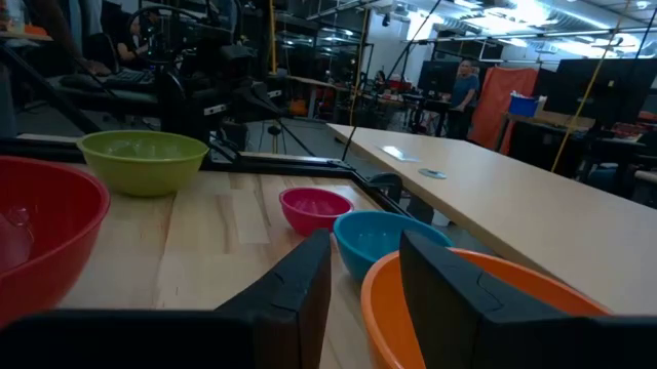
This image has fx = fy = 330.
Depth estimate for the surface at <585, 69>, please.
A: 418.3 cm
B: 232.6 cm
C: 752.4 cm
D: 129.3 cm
B: 232.6 cm
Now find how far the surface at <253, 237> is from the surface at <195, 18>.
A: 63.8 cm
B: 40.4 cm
B: 40.4 cm
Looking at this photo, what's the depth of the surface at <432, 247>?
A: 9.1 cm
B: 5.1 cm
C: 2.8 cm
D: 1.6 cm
A: 9.1 cm
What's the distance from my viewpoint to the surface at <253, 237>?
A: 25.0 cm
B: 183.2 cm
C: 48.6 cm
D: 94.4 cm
C: 48.6 cm
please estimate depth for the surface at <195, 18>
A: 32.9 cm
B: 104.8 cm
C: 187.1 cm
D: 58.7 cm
D: 58.7 cm
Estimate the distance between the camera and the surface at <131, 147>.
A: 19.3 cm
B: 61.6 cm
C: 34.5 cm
B: 61.6 cm
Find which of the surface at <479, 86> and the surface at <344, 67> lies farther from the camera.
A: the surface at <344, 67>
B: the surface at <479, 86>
A: the surface at <344, 67>
